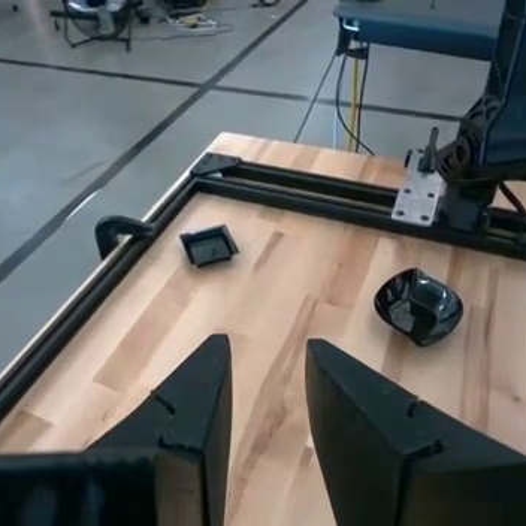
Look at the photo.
Prompt: Suppose the small black dish seen at column 419, row 305 gets flicked horizontally so it crosses the whole picture before leaving. Does it go left or right?
a: right
b: left
Response: b

Prompt: For a grab at the centre of this view, which way would the grab be too far relative to the small black dish seen at column 419, row 305, right or left?
a: left
b: right
Response: a

